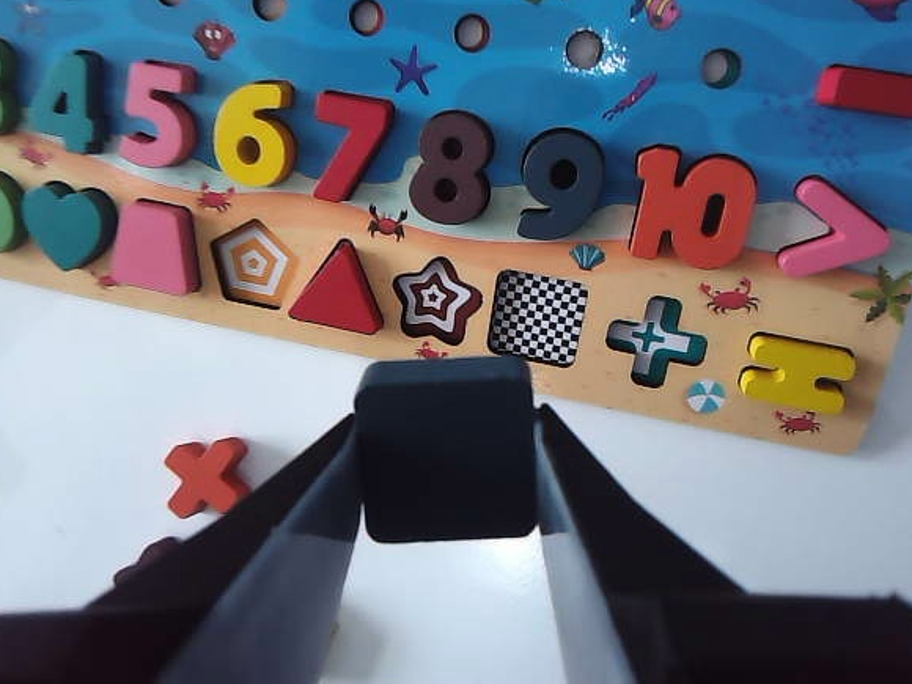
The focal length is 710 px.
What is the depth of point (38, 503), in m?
0.295
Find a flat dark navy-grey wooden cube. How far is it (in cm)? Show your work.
Position in the image: (447, 448)
Endpoints: (443, 359), (451, 540)
Apparent span = √((451 − 443)² + (540 − 359)²) = 181 px
True span ≈ 2.9 cm
Distance from the camera = focal length × true span / apparent span = 710 × 2.9 / 181 = 11.4 cm
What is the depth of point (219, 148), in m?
0.263
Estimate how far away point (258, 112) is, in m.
0.259
